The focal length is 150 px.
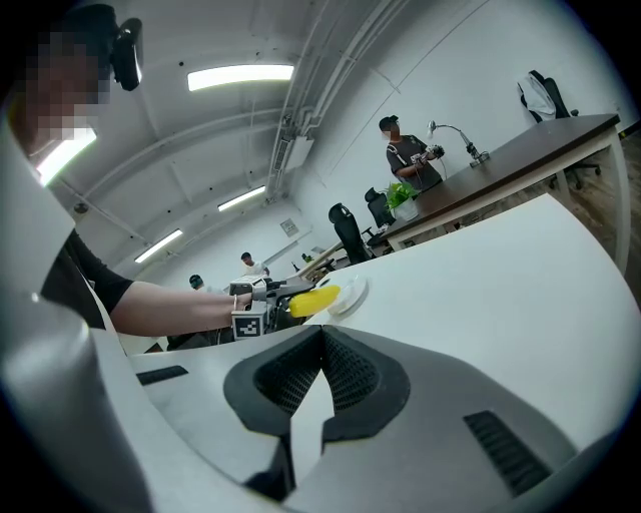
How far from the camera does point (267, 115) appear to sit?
226.0 centimetres

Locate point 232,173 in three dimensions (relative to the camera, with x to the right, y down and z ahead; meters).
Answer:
(-2.121, -1.902, 3.103)

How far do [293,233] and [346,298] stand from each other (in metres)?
4.941

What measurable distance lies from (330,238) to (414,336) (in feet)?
16.024

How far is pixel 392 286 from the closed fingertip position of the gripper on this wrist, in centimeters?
27.5

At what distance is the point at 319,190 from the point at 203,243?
152.92 inches

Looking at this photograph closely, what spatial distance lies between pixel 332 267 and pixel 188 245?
4.760 meters

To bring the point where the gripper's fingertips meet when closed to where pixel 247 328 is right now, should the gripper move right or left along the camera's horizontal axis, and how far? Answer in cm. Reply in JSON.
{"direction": "left", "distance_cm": 12.0}

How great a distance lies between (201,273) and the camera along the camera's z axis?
3837 mm

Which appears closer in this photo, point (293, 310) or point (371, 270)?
point (293, 310)

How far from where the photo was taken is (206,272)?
12.796 ft

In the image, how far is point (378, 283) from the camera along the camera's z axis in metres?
0.380

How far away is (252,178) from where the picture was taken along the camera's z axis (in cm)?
356.5

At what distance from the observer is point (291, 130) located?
103.80 inches

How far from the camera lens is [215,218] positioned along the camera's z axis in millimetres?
3899

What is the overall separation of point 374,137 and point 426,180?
168.6 cm

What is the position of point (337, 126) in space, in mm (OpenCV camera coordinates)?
(321, -2543, 2527)

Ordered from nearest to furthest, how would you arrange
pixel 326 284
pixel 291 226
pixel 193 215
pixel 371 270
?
pixel 371 270 → pixel 326 284 → pixel 193 215 → pixel 291 226

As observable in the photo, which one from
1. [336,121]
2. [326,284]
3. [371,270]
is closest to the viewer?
[371,270]

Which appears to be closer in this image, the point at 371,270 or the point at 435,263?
the point at 435,263

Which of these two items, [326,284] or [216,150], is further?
[216,150]

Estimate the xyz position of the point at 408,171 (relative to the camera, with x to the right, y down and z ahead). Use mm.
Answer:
(809, -754, 1197)

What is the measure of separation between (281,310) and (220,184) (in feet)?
13.543

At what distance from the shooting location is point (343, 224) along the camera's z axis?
4.809 ft

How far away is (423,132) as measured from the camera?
62.81 inches

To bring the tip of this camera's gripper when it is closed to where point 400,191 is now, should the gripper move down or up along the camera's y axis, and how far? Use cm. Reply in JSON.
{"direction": "up", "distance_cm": 36.1}

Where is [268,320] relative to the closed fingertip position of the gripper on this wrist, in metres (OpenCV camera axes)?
(-0.094, 0.077, 0.163)
